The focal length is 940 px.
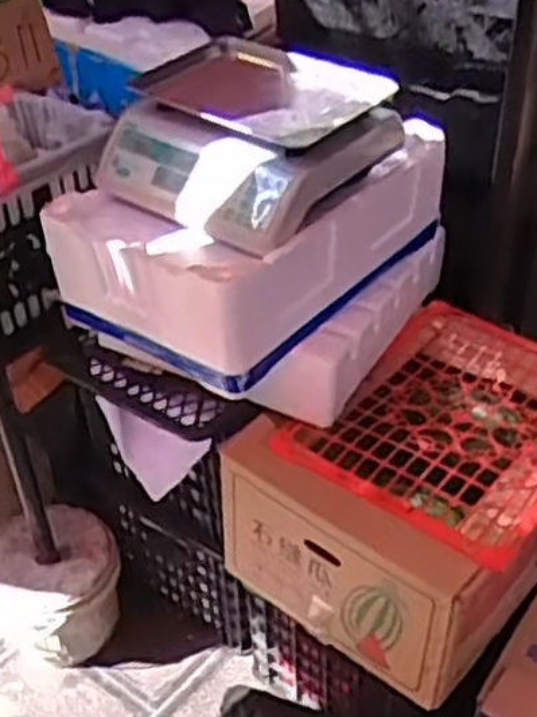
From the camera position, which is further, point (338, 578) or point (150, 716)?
point (150, 716)

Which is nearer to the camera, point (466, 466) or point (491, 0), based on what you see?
point (466, 466)

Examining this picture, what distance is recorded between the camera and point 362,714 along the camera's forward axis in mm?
1416

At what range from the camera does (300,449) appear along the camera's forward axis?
1257 mm

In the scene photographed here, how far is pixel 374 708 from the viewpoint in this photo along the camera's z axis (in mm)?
1401

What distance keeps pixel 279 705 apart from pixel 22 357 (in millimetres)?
664

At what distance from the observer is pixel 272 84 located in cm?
140.5

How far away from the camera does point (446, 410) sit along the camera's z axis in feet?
4.430

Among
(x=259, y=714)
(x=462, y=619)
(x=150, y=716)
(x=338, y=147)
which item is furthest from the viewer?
(x=150, y=716)

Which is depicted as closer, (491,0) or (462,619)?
(462,619)

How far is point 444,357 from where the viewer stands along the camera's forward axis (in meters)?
1.452

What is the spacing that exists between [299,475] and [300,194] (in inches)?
14.07

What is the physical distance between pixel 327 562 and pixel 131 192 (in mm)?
554

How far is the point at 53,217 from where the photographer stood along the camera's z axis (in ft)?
4.086

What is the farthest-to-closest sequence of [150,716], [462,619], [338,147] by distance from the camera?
[150,716] > [338,147] > [462,619]

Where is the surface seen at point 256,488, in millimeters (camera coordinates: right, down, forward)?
(-16, 171, 1221)

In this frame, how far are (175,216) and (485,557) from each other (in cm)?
59.5

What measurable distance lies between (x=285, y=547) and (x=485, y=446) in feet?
0.997

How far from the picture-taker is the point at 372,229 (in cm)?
134.4

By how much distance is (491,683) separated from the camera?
4.270ft

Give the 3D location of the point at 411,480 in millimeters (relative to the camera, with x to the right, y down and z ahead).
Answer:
(186, 159, 1209)

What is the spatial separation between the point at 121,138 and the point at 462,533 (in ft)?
2.322

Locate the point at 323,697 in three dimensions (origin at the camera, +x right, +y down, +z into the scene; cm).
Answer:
(8.8, 53.8, 145.6)
